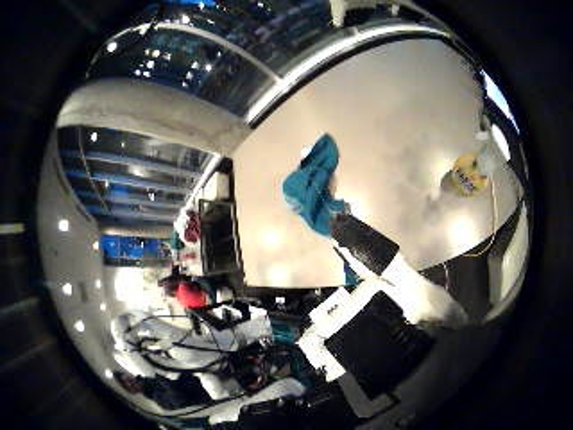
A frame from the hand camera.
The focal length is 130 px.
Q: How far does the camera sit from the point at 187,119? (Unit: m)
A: 1.05 meters from the camera.
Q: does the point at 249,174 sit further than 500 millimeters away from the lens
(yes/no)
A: yes
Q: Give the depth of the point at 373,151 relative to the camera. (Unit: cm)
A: Looks like 37 centimeters.
